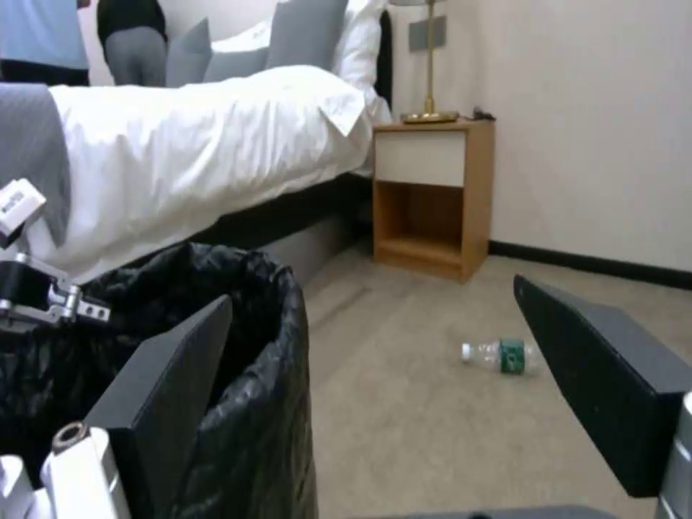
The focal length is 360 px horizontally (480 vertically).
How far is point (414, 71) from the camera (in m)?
1.604
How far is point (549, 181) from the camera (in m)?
1.363
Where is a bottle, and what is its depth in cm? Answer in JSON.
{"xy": [505, 355], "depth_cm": 86.2}
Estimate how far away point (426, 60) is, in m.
1.562
